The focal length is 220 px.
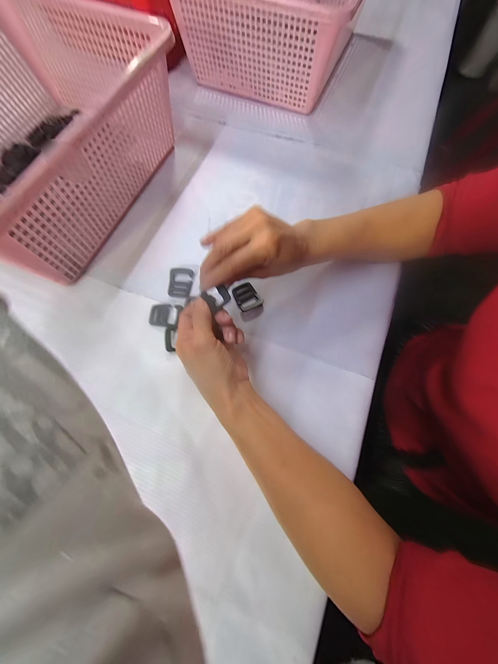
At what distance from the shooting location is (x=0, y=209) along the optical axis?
0.191 m

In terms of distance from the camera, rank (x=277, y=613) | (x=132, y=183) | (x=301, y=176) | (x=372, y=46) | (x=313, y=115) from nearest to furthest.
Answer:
1. (x=277, y=613)
2. (x=132, y=183)
3. (x=301, y=176)
4. (x=313, y=115)
5. (x=372, y=46)

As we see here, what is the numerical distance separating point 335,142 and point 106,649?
572 mm

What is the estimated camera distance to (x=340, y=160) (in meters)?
0.371

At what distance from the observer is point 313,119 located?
407mm

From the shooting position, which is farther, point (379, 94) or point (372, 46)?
point (372, 46)

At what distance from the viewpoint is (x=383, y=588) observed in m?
0.158

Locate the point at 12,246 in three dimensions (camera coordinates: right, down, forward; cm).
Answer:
(-23.4, -8.5, 21.3)

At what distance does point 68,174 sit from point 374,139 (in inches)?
18.63

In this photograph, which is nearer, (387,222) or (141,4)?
(387,222)

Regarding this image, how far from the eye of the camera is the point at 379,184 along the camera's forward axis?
36.5cm

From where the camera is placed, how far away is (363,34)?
47.8cm

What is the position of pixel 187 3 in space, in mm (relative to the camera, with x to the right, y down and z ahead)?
(-93, -499, 327)

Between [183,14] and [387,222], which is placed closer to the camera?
[387,222]

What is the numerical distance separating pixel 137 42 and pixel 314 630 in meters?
0.716

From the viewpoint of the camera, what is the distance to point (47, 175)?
0.695ft

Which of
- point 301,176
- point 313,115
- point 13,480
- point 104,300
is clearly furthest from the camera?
point 313,115

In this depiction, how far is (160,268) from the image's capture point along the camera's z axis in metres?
0.312

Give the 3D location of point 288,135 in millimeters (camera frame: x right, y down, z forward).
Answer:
(72, -358, 392)

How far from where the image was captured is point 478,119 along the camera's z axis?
2.617ft

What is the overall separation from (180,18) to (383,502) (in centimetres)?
88.8

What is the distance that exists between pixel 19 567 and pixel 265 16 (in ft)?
1.911

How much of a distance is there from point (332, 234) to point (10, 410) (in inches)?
11.52
